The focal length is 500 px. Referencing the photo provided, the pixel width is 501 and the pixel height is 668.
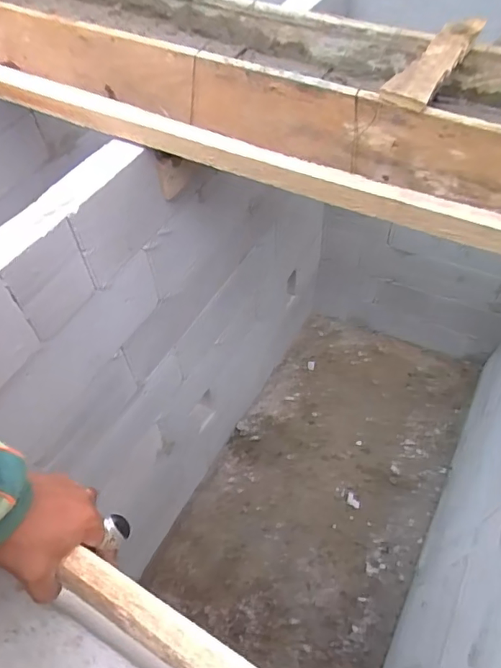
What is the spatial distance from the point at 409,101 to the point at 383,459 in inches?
69.06

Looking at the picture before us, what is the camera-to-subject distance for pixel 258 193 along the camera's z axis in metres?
1.357

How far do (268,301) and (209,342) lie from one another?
17.00 inches

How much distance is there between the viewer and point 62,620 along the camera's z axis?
0.481m

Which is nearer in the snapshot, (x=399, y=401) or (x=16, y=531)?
(x=16, y=531)

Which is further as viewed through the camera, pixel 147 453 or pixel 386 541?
pixel 386 541

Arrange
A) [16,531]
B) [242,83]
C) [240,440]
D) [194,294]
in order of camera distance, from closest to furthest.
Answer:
[16,531], [242,83], [194,294], [240,440]

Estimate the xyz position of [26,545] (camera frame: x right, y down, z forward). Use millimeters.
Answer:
(-196, 186, 435)

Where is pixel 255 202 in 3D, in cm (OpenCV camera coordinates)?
(1.3, -36.6, 138.2)

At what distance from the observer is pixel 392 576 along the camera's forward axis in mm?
1888

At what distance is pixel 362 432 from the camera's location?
2258mm

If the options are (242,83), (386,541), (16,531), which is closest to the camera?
(16,531)

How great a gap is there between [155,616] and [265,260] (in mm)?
1379

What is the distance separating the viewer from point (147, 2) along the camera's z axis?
97.5cm

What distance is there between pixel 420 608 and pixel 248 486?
0.806 meters

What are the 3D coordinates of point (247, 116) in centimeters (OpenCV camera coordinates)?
(-0.5, -36.3, 82.6)

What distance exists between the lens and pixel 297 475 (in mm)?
2109

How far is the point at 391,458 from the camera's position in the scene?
216.5cm

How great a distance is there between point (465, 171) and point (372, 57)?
303 mm

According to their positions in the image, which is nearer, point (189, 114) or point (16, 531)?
point (16, 531)

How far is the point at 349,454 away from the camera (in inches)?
86.20

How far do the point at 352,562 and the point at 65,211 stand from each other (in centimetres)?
170.1

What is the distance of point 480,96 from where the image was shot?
84.1cm
